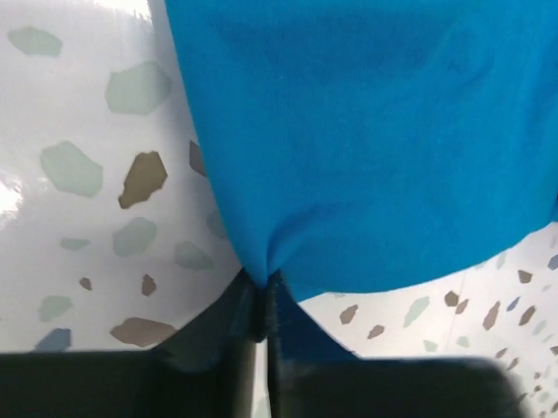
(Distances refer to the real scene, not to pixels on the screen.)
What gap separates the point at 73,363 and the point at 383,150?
5.15 inches

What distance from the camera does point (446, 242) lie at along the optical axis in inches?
6.88

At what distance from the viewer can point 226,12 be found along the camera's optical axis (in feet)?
0.361

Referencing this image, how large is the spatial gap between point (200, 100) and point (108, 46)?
2.8 centimetres

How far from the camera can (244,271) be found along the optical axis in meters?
0.135

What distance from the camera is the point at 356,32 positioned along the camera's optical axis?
4.86 inches

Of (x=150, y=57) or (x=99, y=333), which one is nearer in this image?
(x=150, y=57)

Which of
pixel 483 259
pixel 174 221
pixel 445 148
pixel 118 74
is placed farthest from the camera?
pixel 483 259

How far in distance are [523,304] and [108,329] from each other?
0.248 m

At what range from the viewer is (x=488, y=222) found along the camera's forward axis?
18.0 cm

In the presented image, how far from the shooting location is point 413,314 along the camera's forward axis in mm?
203

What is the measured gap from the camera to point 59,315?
0.417 ft

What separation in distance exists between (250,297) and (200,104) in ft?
0.196

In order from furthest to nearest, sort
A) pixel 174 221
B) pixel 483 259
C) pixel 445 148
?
pixel 483 259, pixel 445 148, pixel 174 221

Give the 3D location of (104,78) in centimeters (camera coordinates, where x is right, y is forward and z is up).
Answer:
(-4.9, 10.9, 3.7)

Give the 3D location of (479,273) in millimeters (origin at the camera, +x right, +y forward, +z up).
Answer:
(114, 215, -37)

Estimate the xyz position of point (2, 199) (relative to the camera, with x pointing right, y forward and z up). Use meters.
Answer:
(-0.079, 0.109, 0.003)

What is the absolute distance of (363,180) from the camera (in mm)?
147

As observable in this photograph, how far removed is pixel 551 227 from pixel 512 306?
0.181 feet

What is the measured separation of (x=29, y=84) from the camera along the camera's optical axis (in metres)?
0.102

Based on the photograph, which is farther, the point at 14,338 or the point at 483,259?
the point at 483,259

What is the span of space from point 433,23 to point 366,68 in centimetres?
3.0

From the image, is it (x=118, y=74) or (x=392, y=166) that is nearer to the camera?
(x=118, y=74)
